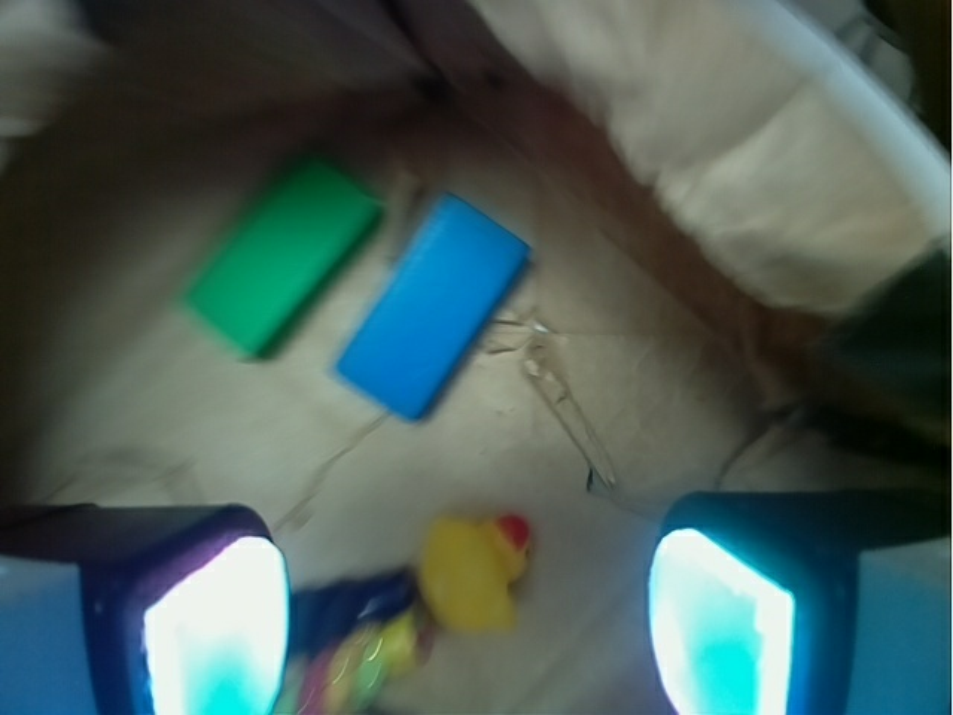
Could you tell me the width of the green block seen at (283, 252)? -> 31mm
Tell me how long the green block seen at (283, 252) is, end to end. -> 61mm
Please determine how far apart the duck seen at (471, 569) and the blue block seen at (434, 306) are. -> 74mm
